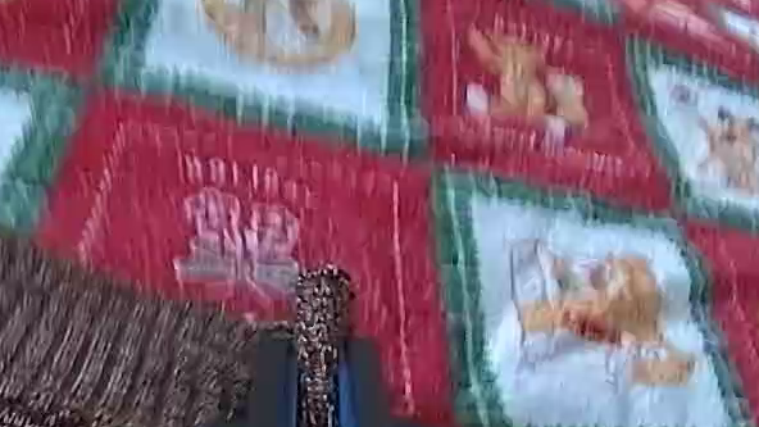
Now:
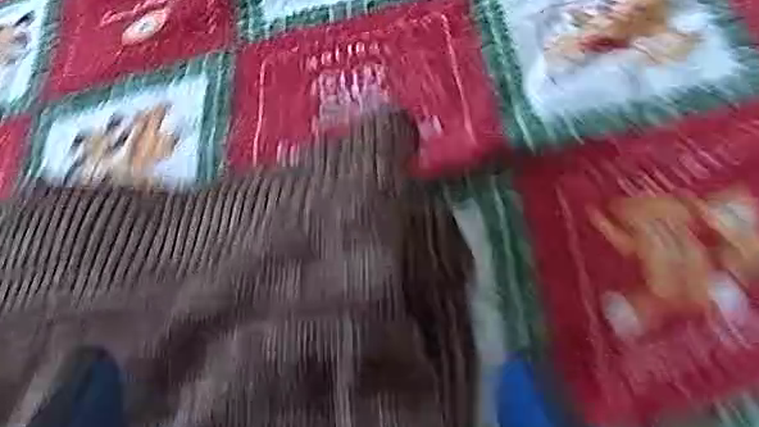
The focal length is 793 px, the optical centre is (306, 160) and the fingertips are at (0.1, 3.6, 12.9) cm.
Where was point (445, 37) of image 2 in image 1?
[392, 220]
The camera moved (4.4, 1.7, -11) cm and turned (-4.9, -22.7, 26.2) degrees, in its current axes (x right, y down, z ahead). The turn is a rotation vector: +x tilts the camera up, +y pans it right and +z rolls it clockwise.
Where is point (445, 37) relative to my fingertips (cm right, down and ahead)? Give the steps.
In image 1: (392, 220)
Lens distortion: small
Corrected for the turn = (392, 220) rotated by (4.9, 22.7, -26.2) degrees = (736, 29)
Disparity in x = 736 - 445 = 291 px
Pixels from centre = 736 - 306 = 430 px
Depth = (focal length × move right - pixels from centre × move ahead) / disparity = (793 × 4.4 - 430 × (-11)) / 291 = (3489.2 - (-4730)) / 291 = 8219.2 / 291 = 28.2 cm
Right of the camera ≈ 5.1 cm
Down from the camera ≈ -4.4 cm
Offset = (right, down, depth) - fingertips = (5.1, -4.4, 28.2) - (0.1, 3.6, 12.9) = (5.0, -8.0, 15.3) cm
Would the fingertips close on that exact spot? no
